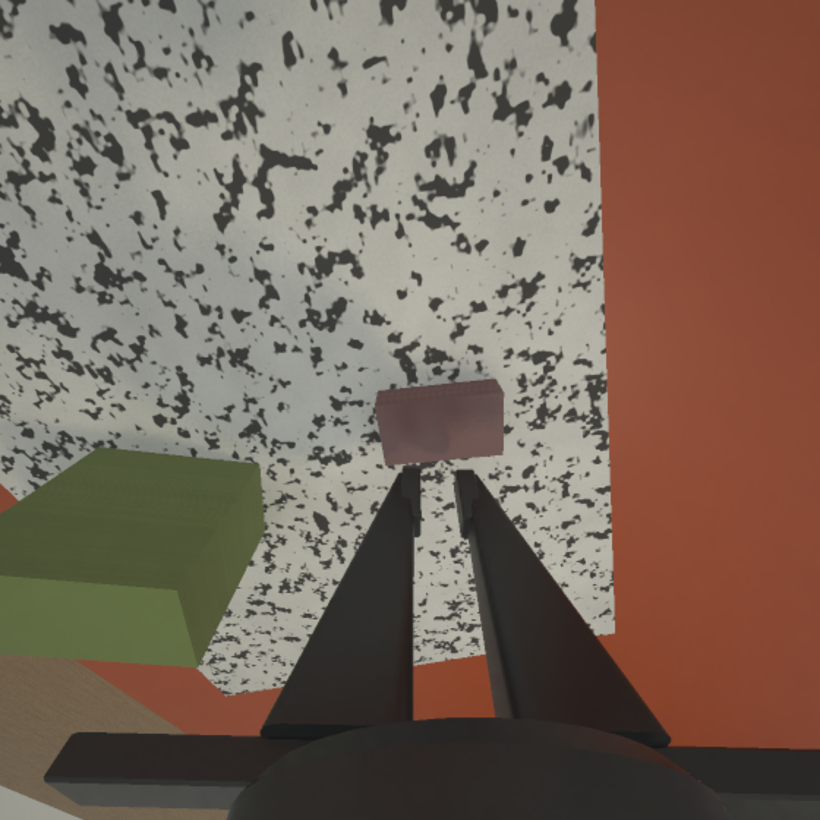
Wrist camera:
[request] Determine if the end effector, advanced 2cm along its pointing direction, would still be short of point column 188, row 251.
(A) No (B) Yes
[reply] (B) Yes
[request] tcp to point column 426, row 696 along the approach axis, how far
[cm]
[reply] 2.5cm
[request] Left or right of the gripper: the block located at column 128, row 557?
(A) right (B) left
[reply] (B) left
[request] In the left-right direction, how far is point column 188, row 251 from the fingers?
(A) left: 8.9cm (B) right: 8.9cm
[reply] (A) left: 8.9cm
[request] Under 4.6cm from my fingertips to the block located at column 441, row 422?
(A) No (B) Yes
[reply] (B) Yes
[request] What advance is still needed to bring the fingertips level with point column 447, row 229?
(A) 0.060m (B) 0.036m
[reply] (B) 0.036m
